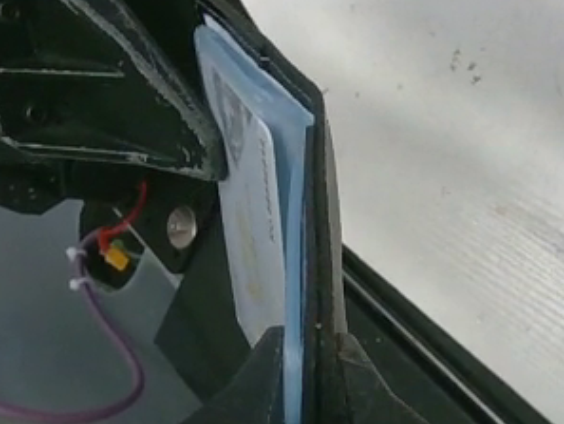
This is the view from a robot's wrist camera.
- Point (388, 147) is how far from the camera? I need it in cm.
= 40.6
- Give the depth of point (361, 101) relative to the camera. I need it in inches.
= 16.6
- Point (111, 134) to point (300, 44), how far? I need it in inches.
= 10.2
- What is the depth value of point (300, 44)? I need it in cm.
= 45.6
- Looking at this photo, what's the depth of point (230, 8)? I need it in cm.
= 19.9
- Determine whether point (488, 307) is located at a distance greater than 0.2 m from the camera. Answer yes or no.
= yes
